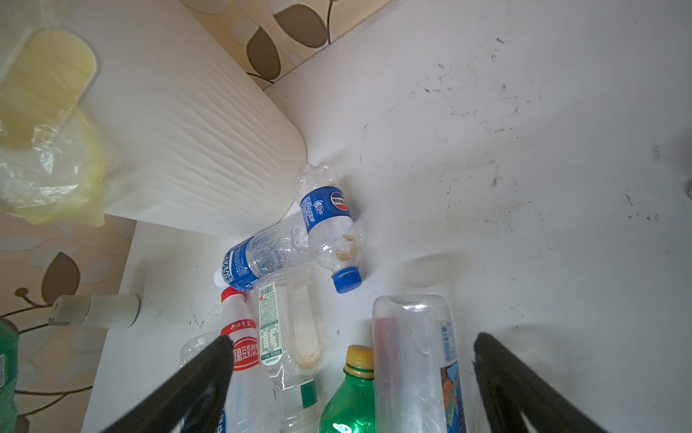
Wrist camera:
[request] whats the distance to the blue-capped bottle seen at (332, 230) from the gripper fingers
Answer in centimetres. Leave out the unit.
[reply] 18.1
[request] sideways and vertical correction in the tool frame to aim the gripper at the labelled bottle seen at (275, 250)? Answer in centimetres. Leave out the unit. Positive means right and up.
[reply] -9.5, -8.3
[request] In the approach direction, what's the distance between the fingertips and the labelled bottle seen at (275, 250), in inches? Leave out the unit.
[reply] 7.2
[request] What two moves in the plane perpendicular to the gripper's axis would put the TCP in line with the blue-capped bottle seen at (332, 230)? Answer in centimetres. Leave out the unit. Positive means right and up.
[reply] -2.3, -5.1
